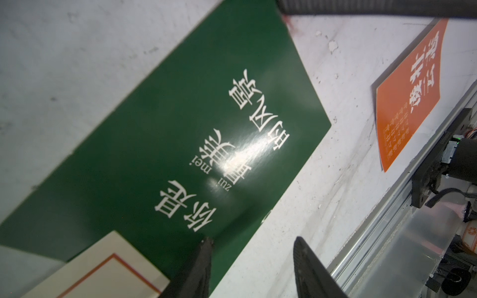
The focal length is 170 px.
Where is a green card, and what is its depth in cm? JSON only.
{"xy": [181, 172], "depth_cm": 8.0}
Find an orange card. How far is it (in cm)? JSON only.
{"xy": [408, 93], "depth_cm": 17.9}
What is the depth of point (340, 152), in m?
0.143
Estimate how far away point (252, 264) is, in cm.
11.9
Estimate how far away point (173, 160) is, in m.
0.077
